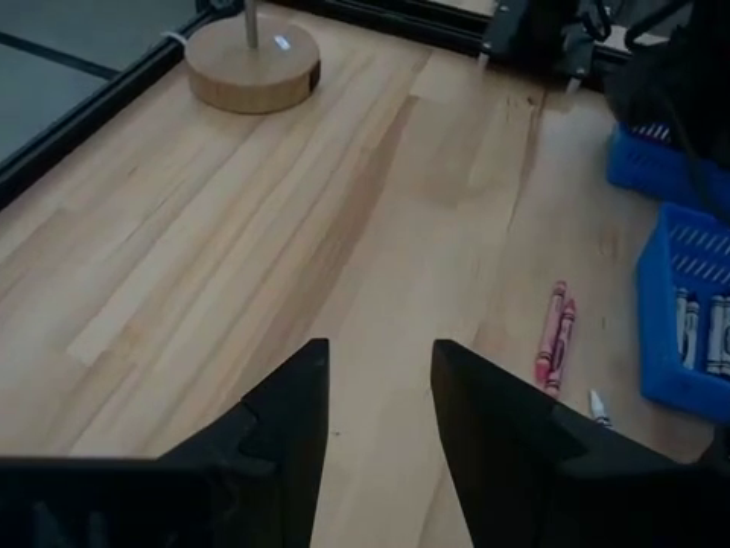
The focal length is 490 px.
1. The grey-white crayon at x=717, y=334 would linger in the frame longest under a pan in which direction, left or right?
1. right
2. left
1
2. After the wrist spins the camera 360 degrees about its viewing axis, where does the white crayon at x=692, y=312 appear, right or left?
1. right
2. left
1
